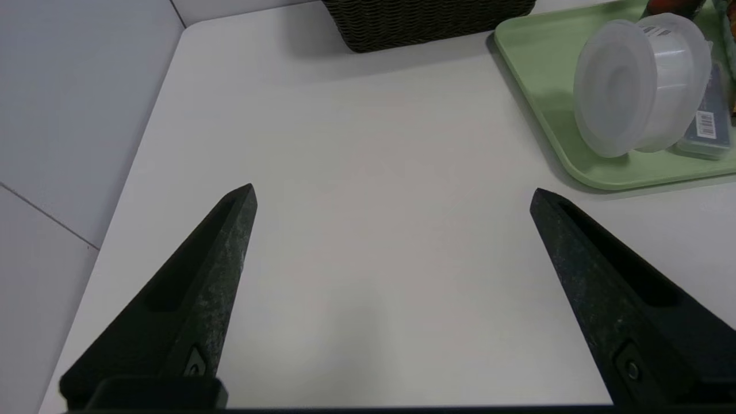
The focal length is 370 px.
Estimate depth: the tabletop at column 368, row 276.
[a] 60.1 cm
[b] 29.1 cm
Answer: [b]
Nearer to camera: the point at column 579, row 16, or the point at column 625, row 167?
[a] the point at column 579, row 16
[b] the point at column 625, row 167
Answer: [b]
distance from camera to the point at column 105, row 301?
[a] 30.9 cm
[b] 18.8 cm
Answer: [a]
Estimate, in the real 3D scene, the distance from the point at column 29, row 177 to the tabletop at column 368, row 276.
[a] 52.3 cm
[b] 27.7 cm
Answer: [b]
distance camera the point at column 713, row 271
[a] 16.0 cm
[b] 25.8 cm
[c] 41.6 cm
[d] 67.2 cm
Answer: [b]
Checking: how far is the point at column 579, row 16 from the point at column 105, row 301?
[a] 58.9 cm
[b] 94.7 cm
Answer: [a]
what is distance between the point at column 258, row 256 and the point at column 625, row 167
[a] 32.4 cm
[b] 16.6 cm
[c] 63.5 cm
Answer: [a]
